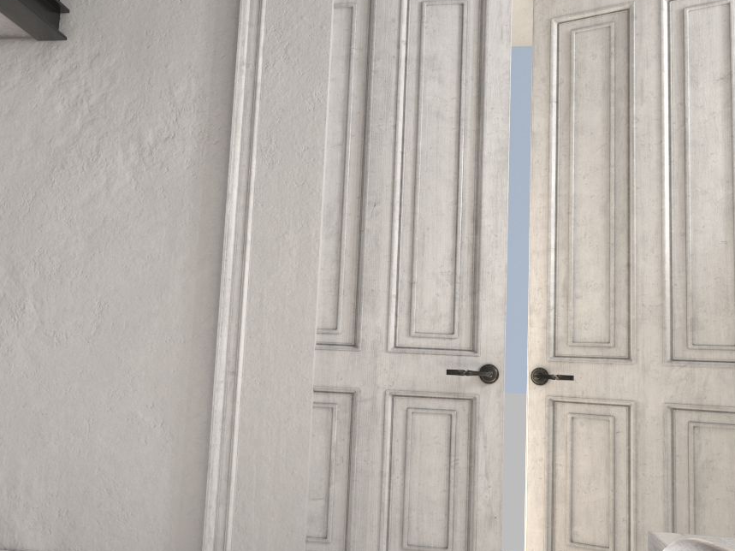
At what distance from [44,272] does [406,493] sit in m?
1.87

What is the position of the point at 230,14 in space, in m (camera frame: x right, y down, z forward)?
(-0.62, -1.19, 3.43)

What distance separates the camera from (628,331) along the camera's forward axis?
328 cm

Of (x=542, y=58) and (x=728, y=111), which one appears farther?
(x=542, y=58)

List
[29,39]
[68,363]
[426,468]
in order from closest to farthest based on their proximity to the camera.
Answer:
[426,468], [68,363], [29,39]

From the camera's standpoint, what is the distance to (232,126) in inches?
130

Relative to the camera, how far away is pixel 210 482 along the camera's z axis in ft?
10.3

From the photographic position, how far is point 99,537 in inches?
126

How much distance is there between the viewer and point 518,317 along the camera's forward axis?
43.6 m

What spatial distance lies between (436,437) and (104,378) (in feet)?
4.78

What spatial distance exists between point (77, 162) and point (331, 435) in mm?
1693

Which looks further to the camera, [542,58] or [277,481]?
[542,58]

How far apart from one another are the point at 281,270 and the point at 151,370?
71 centimetres

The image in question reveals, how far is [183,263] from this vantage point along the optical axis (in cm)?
331

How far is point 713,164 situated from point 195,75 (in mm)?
2277

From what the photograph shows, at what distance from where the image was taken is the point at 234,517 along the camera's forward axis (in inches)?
124

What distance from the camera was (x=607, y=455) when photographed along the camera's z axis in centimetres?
326

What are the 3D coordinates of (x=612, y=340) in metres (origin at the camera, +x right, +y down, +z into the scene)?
(1.06, 0.28, 3.30)

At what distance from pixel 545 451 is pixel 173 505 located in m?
1.62

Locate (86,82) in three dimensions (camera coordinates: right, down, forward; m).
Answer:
(-1.30, -0.90, 3.49)

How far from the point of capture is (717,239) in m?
3.15

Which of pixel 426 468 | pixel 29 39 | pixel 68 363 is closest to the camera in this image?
pixel 426 468

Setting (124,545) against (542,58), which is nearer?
(124,545)
